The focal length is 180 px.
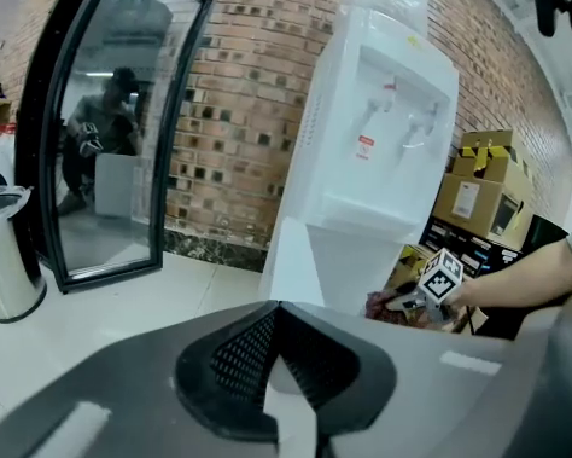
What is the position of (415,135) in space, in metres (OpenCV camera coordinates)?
(0.283, -0.194, 0.317)

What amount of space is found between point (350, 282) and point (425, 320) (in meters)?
0.444

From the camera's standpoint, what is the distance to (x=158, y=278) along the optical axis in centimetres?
58.2

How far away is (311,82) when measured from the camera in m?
0.439

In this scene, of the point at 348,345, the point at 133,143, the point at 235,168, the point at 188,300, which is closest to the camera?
the point at 348,345

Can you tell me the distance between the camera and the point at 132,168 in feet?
1.414

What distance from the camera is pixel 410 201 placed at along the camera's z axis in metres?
0.365

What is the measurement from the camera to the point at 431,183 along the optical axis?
0.337 meters

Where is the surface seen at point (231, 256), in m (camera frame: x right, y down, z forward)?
(-0.243, 0.126, 0.786)

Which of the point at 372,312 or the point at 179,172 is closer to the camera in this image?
the point at 372,312

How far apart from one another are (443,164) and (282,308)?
17.79 inches

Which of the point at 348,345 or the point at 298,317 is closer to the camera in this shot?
the point at 348,345

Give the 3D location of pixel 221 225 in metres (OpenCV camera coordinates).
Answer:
(-0.274, -0.013, 0.744)

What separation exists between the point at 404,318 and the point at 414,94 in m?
0.527

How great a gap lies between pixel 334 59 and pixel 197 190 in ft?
2.121

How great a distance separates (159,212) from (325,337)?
2.101 feet

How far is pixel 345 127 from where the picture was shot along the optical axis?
0.276 m

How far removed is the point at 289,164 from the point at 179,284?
2.014 ft

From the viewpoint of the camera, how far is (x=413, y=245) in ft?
2.470

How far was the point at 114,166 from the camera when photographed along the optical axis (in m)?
0.381

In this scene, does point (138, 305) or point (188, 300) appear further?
point (188, 300)

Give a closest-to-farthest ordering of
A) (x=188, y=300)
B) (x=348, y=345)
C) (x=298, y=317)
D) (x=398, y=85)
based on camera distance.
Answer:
(x=348, y=345) < (x=298, y=317) < (x=398, y=85) < (x=188, y=300)

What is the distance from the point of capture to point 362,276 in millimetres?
442
